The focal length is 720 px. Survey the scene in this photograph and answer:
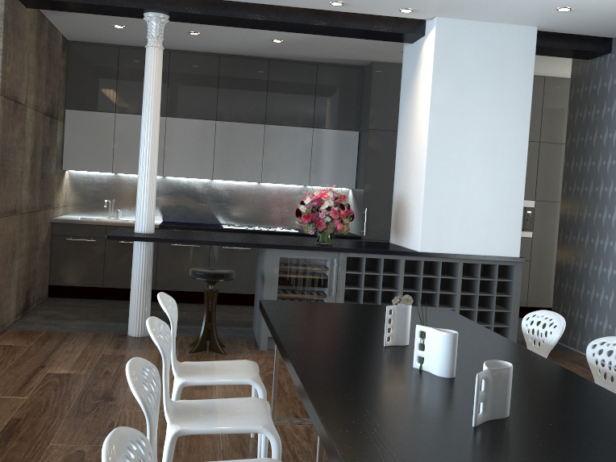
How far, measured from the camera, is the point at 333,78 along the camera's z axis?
883cm

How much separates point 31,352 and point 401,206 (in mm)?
3579

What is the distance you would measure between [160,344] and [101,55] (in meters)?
6.39

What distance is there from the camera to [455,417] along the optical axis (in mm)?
2305

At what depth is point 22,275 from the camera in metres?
6.86

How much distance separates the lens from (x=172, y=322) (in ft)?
11.5

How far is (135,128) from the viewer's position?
8.51 metres

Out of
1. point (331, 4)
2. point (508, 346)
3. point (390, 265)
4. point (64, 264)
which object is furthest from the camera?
point (64, 264)

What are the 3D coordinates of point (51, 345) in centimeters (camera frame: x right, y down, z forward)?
(-212, 95, 588)

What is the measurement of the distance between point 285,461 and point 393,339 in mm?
976

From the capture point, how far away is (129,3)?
611cm

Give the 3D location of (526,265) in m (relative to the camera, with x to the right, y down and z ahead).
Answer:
(2.70, 0.43, 8.92)

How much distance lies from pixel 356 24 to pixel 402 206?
1763 millimetres

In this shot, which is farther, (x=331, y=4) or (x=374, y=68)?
(x=374, y=68)

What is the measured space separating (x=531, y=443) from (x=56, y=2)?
550 centimetres

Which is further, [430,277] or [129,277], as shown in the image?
[129,277]

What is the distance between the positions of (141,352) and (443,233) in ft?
9.16

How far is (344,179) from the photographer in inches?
351

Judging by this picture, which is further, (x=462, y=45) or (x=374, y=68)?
(x=374, y=68)

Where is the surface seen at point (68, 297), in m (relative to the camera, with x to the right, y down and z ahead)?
(-2.74, 0.76, 8.14)

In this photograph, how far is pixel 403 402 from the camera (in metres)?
2.42

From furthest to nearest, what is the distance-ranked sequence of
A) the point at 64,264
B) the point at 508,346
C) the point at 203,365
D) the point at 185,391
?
1. the point at 64,264
2. the point at 185,391
3. the point at 203,365
4. the point at 508,346

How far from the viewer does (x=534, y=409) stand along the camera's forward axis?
2458 mm
